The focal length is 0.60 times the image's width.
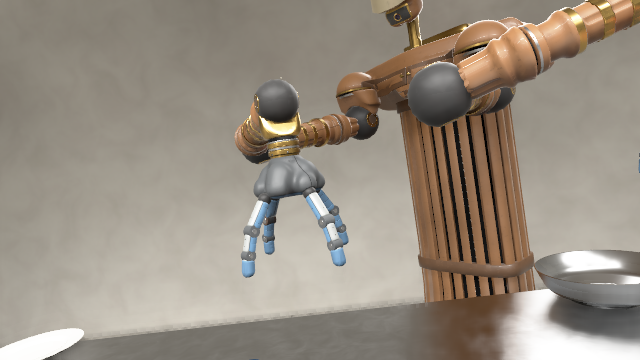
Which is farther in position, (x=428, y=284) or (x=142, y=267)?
(x=142, y=267)

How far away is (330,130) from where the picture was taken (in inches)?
50.28

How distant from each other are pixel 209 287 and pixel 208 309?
0.203 metres

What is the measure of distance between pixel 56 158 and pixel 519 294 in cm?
398.8

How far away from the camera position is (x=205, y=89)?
11.373 ft

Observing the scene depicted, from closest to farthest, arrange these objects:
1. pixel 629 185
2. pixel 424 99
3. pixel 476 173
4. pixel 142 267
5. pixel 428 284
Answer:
pixel 424 99 < pixel 476 173 < pixel 428 284 < pixel 629 185 < pixel 142 267

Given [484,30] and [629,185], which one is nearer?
[484,30]

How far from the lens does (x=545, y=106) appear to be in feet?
10.453

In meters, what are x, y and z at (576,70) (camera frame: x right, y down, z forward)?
(2.057, -0.878, 3.149)

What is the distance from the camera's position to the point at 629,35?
10.159 feet

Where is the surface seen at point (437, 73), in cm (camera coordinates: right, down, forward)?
(19.0, -17.2, 63.5)

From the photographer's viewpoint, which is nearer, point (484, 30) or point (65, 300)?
point (484, 30)

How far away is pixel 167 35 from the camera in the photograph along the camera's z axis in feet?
11.409

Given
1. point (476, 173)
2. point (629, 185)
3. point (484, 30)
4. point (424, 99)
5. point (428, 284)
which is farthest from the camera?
point (629, 185)

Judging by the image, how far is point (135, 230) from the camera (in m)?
3.599

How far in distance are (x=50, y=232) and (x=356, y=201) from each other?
2877mm

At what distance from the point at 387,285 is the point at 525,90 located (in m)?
1.977

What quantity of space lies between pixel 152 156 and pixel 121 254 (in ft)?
3.143

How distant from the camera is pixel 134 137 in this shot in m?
3.556

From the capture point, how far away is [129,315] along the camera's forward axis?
3646 mm

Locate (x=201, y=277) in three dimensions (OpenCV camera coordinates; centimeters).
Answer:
(-107.3, 88.3, 355.7)

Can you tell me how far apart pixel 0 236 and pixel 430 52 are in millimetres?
4340

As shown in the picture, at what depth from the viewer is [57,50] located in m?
3.590
